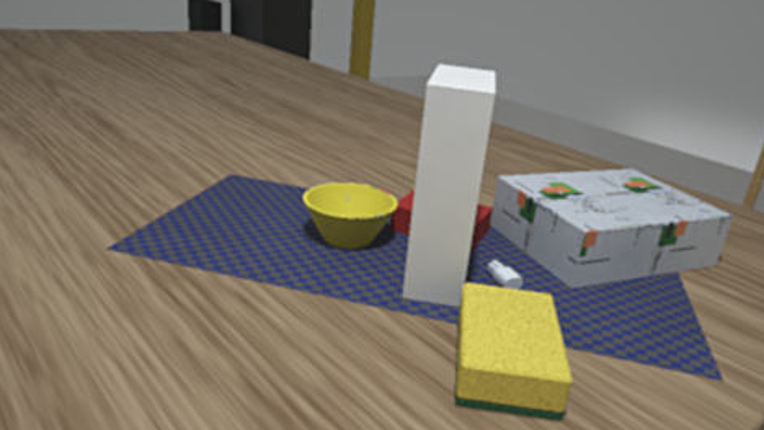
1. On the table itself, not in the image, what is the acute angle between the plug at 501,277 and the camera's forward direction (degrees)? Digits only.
24
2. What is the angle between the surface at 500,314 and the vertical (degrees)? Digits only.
90
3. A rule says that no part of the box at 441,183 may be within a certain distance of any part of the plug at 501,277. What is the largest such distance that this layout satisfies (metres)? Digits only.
0.021
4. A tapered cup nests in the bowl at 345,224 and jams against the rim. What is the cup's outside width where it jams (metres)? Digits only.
0.083
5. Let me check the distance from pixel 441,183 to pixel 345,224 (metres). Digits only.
0.125
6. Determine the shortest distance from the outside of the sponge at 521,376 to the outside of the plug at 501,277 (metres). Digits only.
0.052
